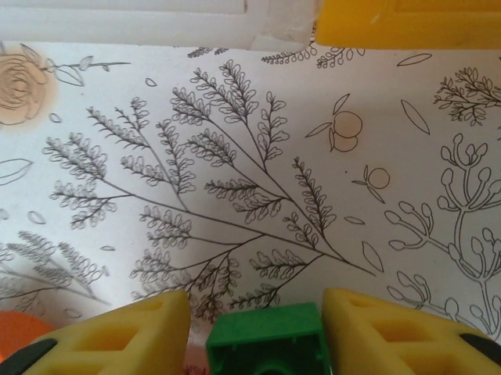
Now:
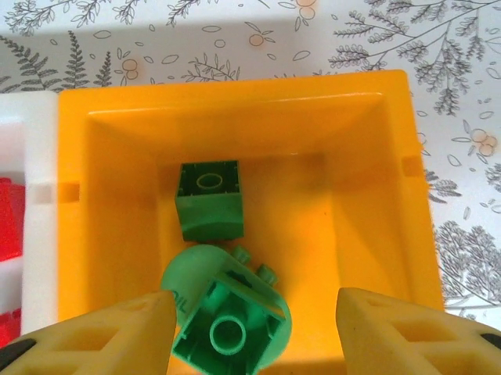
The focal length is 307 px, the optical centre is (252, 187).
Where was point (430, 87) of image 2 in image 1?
out of view
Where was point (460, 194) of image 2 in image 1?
out of view
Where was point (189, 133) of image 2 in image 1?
out of view
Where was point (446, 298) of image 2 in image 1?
out of view
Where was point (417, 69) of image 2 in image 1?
out of view
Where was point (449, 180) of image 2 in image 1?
out of view
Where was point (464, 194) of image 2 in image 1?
out of view
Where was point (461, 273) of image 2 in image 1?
out of view
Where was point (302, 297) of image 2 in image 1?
out of view
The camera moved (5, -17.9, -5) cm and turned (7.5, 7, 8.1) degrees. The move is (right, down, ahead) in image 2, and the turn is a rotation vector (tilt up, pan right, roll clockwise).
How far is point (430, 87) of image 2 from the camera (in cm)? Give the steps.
Same point in image 1: out of view, so can't triangulate
Estimated depth ≈ 18.8 cm
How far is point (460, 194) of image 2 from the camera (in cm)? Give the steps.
Same point in image 1: out of view, so can't triangulate
Estimated depth ≈ 18.0 cm
